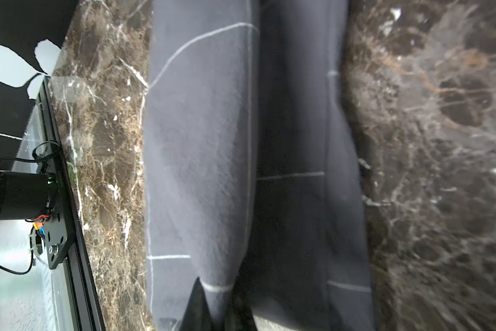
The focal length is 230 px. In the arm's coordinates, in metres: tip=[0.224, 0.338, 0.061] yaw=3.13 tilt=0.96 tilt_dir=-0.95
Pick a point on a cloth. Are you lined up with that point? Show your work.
Cloth: pixel (273, 197)
Spot straight below the gripper: (250, 271)
Offset right in the image ≈ 0.014 m
Offset up in the image ≈ 0.034 m
Image right, in the arm's axes = (cos(yaw), sin(yaw)) = (cos(3.13), sin(3.13)) = (-1.000, 0.012)
Image up, in the arm's axes = (-sin(yaw), cos(yaw)) = (-0.012, -1.000)
Move = offset right * image right + offset up * image up = 0.014 * (-1.000, 0.012) + 0.034 * (-0.012, -1.000) = (-0.014, -0.034) m
Target = tip + move = (0.224, 0.338) + (-0.014, -0.034) = (0.210, 0.304) m
Length of the move = sqrt((-0.014)^2 + (-0.034)^2) = 0.037 m
Lined up (within 0.02 m)? 0.037 >= 0.02, so no
